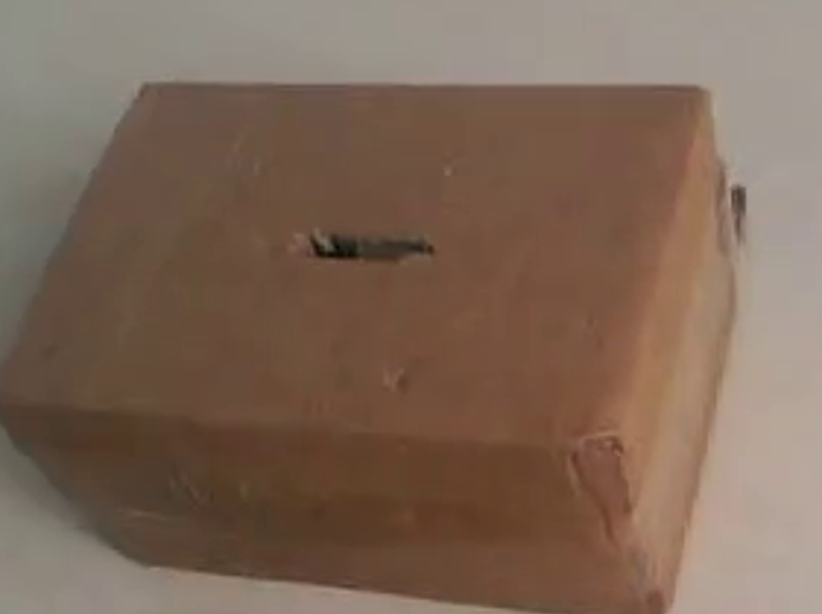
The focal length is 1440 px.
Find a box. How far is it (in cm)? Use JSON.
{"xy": [411, 346], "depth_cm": 39.4}
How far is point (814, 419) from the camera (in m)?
0.48
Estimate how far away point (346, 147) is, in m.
0.44
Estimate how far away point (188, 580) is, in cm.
49.8
